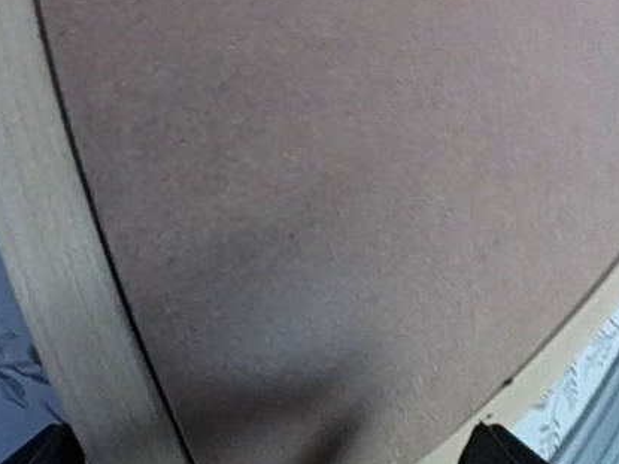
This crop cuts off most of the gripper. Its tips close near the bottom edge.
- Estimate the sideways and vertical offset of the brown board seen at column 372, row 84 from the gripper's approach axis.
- Right 2.7 centimetres, then up 5.7 centimetres.
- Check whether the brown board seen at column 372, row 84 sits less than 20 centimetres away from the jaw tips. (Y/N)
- Y.
